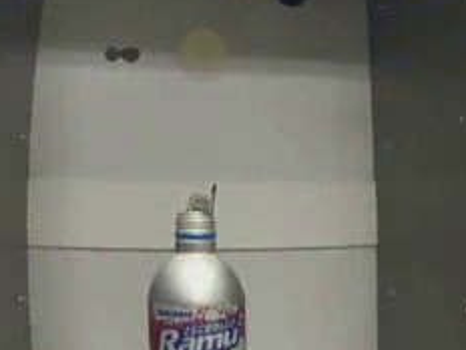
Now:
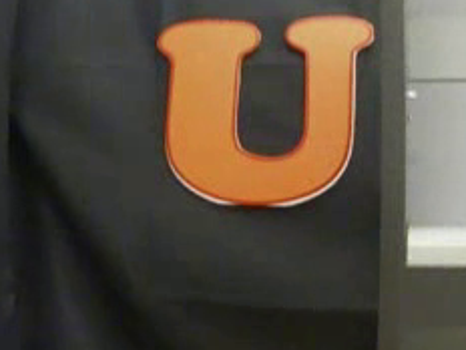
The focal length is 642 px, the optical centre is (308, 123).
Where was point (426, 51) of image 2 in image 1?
[47, 214]
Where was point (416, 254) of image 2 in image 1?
out of view
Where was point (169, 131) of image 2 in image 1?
out of view
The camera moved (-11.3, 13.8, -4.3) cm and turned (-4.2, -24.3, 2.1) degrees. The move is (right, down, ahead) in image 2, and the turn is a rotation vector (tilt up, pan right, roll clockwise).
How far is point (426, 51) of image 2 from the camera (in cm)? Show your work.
Same point in image 1: (47, 214)
Lens distortion: too large to triangulate
Estimated depth ≈ 64.6 cm
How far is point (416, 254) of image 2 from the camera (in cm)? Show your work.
Same point in image 1: out of view, so can't triangulate
Estimated depth ≈ 36.0 cm
